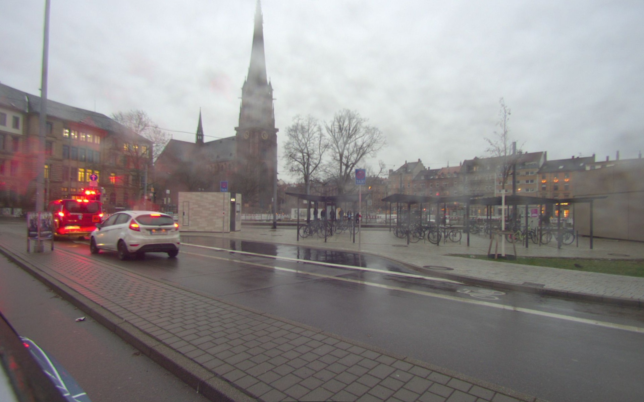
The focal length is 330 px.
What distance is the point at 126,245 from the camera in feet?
30.6

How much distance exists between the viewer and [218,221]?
23290 mm

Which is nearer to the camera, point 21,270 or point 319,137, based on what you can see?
point 21,270

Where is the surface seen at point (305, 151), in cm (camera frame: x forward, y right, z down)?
(6374, -217, -904)

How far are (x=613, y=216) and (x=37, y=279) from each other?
28.5 metres

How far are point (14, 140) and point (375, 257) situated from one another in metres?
79.7

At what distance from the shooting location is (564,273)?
8660 mm

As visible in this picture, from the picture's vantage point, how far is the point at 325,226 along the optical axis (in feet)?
69.0

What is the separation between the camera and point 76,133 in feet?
238

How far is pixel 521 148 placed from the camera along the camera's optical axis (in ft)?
39.2

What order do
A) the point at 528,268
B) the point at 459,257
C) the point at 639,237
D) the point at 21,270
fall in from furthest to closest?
the point at 639,237
the point at 459,257
the point at 528,268
the point at 21,270

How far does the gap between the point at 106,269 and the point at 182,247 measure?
9.52 ft

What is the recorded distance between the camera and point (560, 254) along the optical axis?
14.3m

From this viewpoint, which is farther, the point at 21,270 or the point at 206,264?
the point at 206,264

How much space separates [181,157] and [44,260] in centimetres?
7112

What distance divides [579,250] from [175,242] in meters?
17.4

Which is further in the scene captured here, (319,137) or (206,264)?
(319,137)

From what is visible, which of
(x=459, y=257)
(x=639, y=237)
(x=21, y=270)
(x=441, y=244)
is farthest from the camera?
(x=639, y=237)

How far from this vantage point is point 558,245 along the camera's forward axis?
698 inches

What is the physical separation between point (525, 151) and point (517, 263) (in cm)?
384

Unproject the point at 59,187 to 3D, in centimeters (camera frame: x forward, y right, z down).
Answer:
(6837, -5264, -254)

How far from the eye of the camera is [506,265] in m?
10.2

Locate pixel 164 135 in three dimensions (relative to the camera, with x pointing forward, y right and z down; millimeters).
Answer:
(68330, -31192, -12743)
